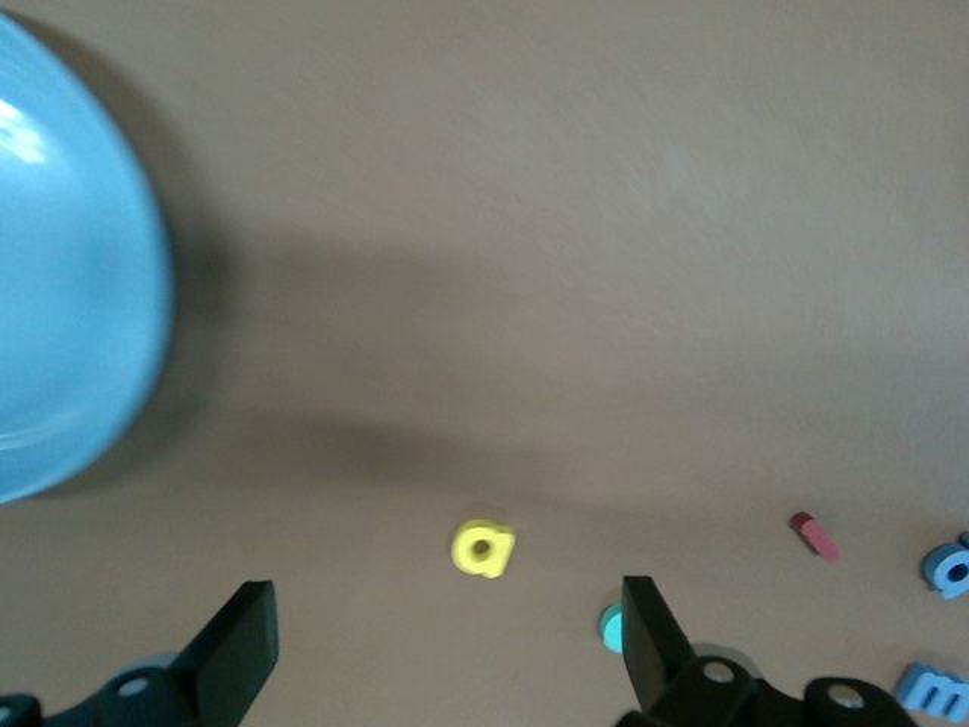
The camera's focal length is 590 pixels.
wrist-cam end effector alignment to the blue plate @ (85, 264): Left: 15.0 cm / up: 9.8 cm
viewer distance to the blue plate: 23.1 cm
